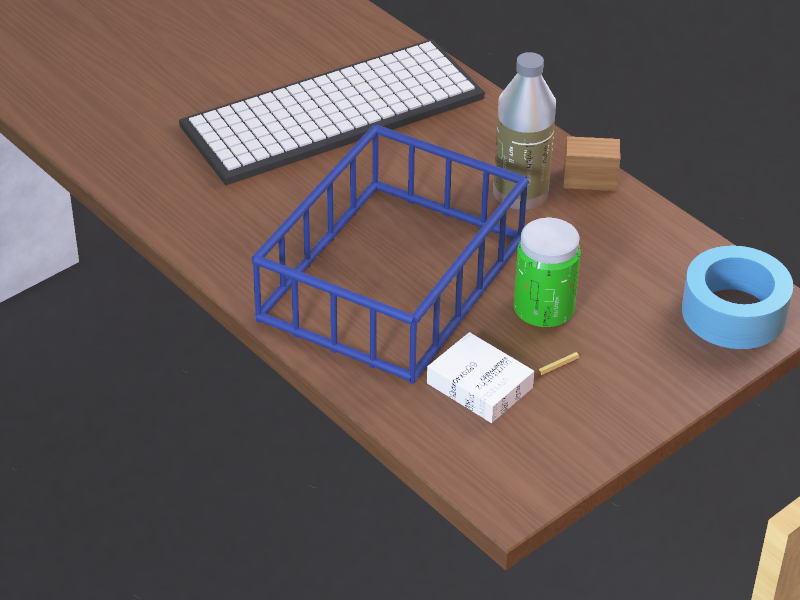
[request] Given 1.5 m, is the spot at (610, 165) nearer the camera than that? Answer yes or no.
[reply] no
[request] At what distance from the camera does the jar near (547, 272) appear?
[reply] 2.04 m
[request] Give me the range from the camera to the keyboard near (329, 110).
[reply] 2.35 m
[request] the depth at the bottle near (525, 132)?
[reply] 2.17 m
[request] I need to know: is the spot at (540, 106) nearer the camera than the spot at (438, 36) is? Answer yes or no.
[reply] yes
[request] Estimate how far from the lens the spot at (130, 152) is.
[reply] 2.32 m
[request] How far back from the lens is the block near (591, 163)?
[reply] 2.25 m
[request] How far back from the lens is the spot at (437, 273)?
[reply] 2.16 m
